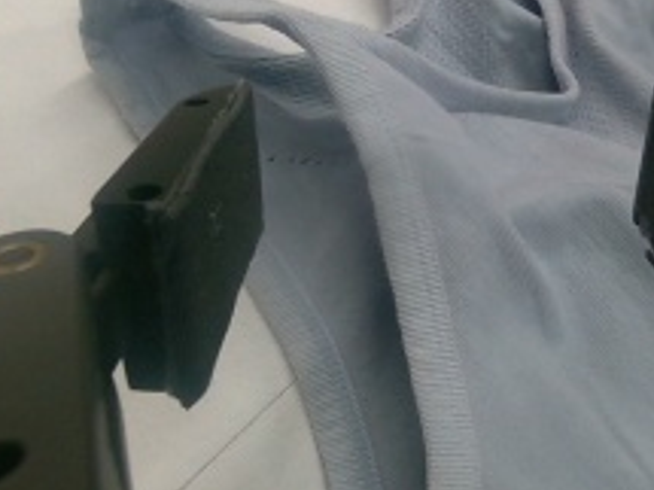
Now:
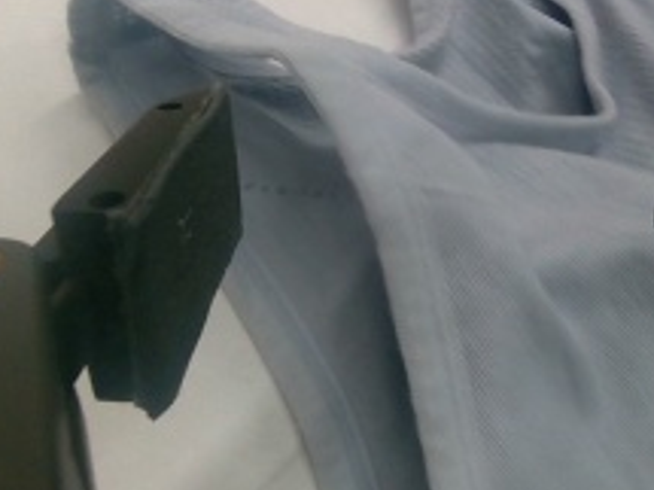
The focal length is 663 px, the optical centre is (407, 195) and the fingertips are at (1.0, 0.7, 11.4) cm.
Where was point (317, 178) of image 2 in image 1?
[304, 146]
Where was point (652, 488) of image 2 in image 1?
[609, 406]
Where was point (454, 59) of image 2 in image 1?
[429, 38]
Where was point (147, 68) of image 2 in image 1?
[147, 47]
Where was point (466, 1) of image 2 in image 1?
out of view
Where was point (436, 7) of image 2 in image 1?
out of view
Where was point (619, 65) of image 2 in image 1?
[582, 50]
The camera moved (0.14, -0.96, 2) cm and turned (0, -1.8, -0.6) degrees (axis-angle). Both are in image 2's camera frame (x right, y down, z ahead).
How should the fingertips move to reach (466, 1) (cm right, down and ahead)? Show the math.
Match in image 1: out of view, so can't triangulate
Depth ≈ 24.7 cm
Right of the camera = (x - centre x) × depth / focal length = (466 - 407) × 24.7 / 663 = 2.2 cm
Down from the camera = (y - centre y) × depth / focal length = (1 - 195) × 24.7 / 663 = -7.2 cm
From the fingertips = (right, down, depth) - fingertips = (2.2, -7.2, 24.7) - (1.0, 0.7, 11.4) = (1.2, -7.9, 13.3) cm
Is that point where the fingertips would close? no
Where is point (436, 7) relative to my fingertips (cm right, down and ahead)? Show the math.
Match in image 1: out of view, so can't triangulate
Depth ≈ 24.3 cm
Right of the camera = (x - centre x) × depth / focal length = (436 - 407) × 24.3 / 663 = 1.1 cm
Down from the camera = (y - centre y) × depth / focal length = (7 - 195) × 24.3 / 663 = -6.9 cm
From the fingertips = (right, down, depth) - fingertips = (1.1, -6.9, 24.3) - (1.0, 0.7, 11.4) = (0.1, -7.6, 12.9) cm
Is that point where the fingertips would close? no
